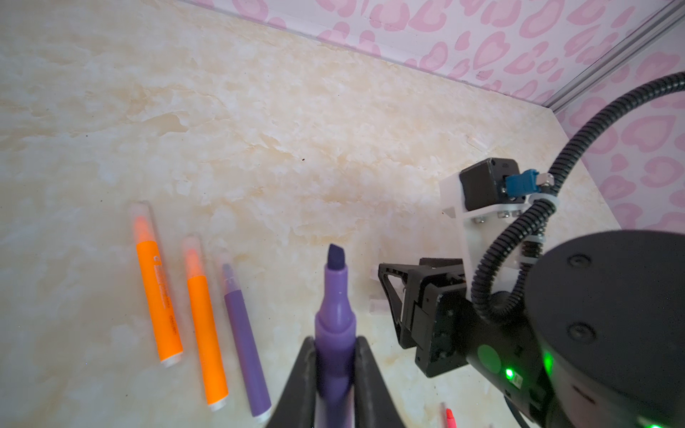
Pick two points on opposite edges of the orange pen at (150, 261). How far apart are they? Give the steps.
Actual span: about 14.0 cm
Edge pixels: (137, 202), (173, 364)
Span in pixels = sqrt((173 - 137)^2 + (364 - 202)^2) = 166 px
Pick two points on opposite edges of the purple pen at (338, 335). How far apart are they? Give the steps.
Actual span: about 1.4 cm
Edge pixels: (315, 335), (355, 335)
Span in pixels = 355 - 315 = 40 px
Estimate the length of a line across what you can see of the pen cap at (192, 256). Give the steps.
Actual span: about 4.0 cm
Edge pixels: (189, 235), (196, 276)
Span in pixels = sqrt((196 - 189)^2 + (276 - 235)^2) = 42 px
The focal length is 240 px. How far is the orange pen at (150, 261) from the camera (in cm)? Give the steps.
Depth = focal length * actual span / span in pixels = 240 * 14.0 / 166 = 20.2 cm
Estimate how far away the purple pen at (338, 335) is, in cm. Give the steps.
Depth = focal length * actual span / span in pixels = 240 * 1.4 / 40 = 8.4 cm
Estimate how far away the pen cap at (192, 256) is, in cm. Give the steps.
Depth = focal length * actual span / span in pixels = 240 * 4.0 / 42 = 22.9 cm
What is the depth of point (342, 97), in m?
0.387
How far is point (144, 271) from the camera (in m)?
0.202
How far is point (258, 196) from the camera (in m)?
0.273
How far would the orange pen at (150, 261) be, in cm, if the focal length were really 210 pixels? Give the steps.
Depth = focal length * actual span / span in pixels = 210 * 14.0 / 166 = 17.7 cm
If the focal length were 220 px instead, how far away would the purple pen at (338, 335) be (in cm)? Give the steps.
Depth = focal length * actual span / span in pixels = 220 * 1.4 / 40 = 7.7 cm
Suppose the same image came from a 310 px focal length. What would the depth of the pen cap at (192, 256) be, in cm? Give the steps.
Depth = focal length * actual span / span in pixels = 310 * 4.0 / 42 = 29.5 cm
